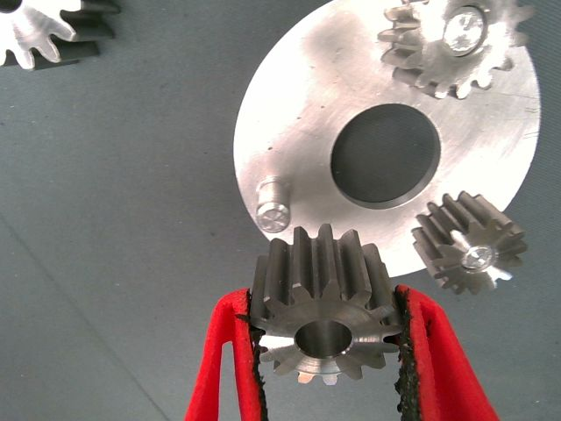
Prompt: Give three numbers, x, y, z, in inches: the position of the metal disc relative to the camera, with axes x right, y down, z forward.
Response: 0.6, -2.2, 5.4

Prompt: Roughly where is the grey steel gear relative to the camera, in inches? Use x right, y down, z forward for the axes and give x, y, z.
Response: 0.4, 0.9, 3.3

